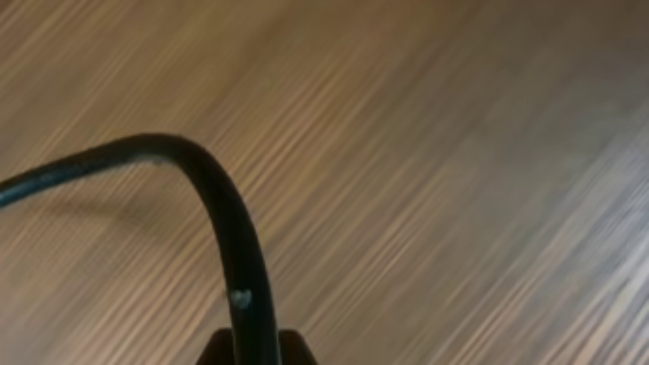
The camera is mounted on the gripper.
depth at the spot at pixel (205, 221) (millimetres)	237
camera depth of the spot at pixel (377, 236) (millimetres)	245
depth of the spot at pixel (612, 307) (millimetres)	254
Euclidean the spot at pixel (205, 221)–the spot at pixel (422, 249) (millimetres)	85
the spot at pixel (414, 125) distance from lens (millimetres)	250
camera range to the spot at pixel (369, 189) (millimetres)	246
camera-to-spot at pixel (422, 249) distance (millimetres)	247
